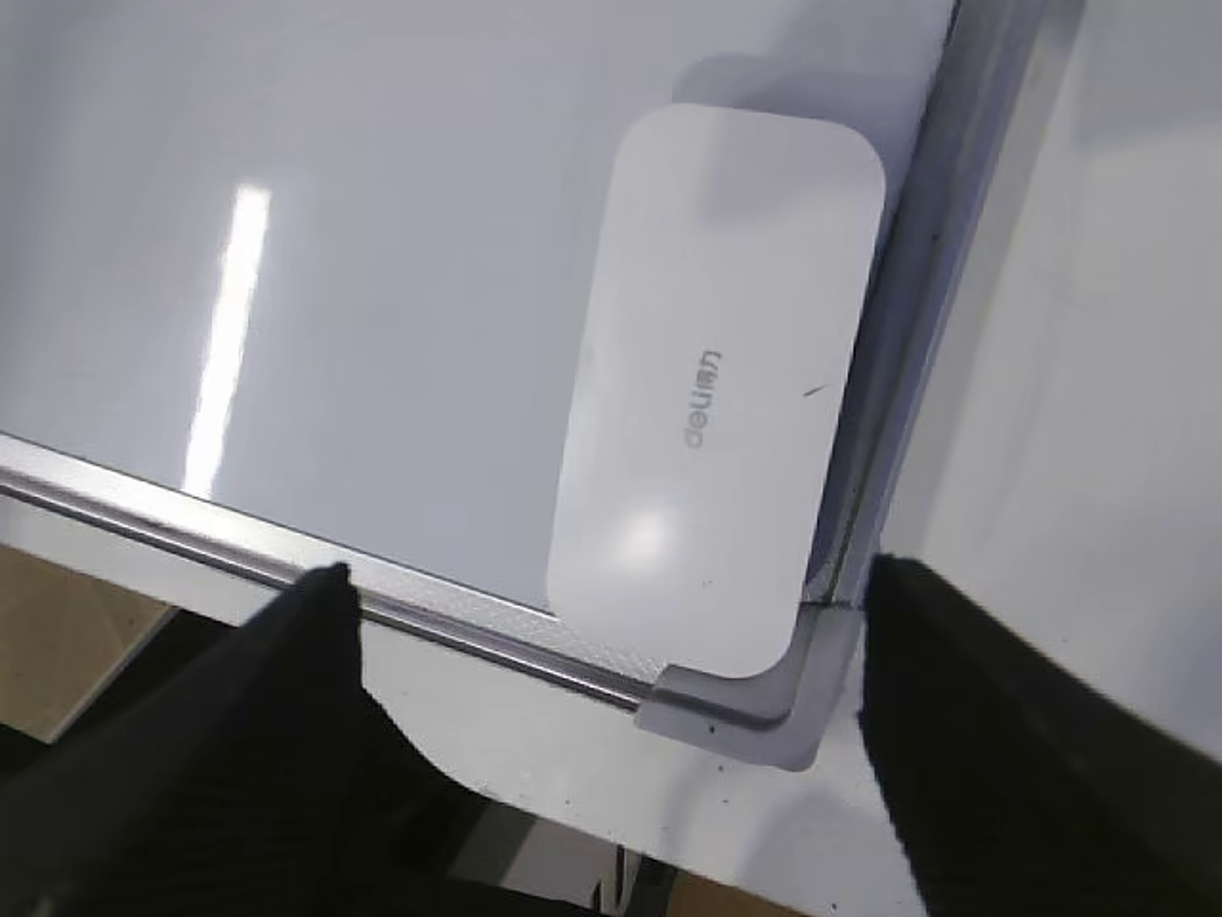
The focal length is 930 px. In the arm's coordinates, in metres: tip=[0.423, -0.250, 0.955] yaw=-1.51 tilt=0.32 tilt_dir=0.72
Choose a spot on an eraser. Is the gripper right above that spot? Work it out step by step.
Eraser: at (716, 392)
Going straight down, the gripper lands at: (687, 455)
Offset right in the picture ~ 0.007 m
Offset up in the picture ~ 0.016 m
Picture right, in the arm's axes = (cos(yaw), sin(yaw)) = (cos(-1.51), sin(-1.51)) = (0.061, -0.998)
Picture up, in the arm's axes = (-sin(yaw), cos(yaw)) = (0.998, 0.061)
Move = offset right * picture right + offset up * picture up = 0.007 * (0.061, -0.998) + 0.016 * (0.998, 0.061) = (0.016, -0.006) m
Target = tip + move = (0.423, -0.250) + (0.016, -0.006) = (0.439, -0.256) m
Length of the move = sqrt(0.016**2 + (-0.006)**2) = 0.017 m
Lined up (within 0.02 m)? 0.017 < 0.02, so yes
